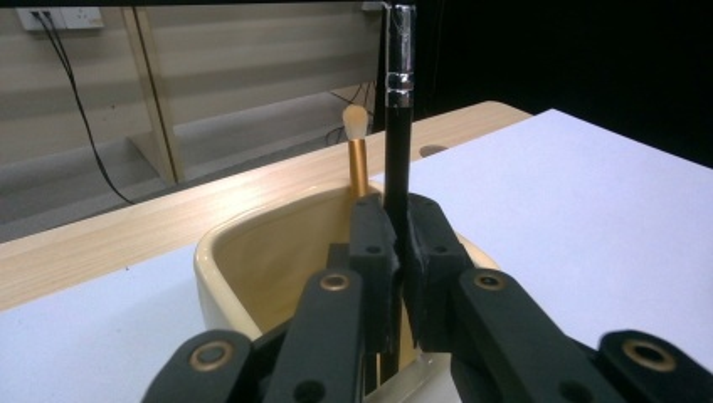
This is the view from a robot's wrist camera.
- the cream cup at 251,252 vs the thin black brush at 397,126 closest: The thin black brush.
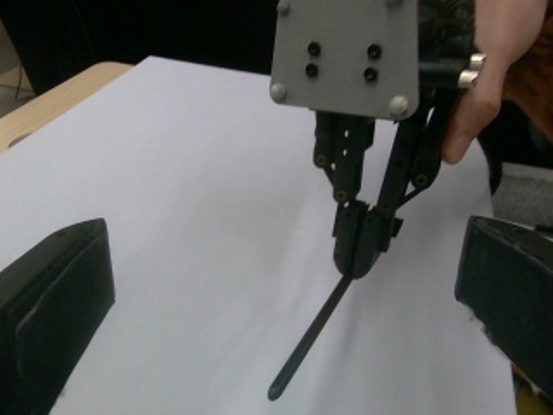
- point 82,83 vs point 4,59 closest: Point 82,83.
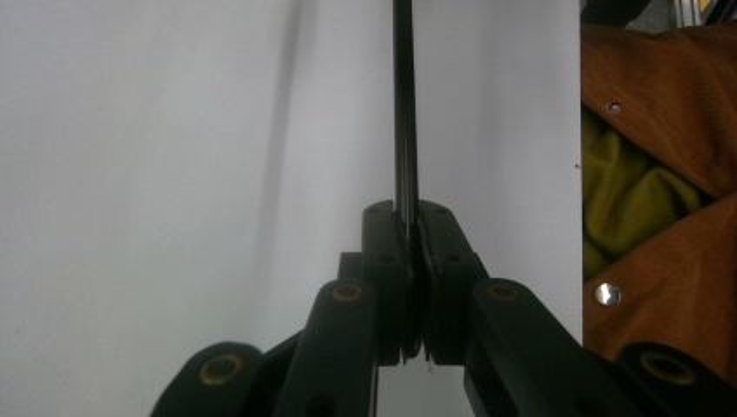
- the handle at 405,105 vs point 237,320 closest: The handle at 405,105.
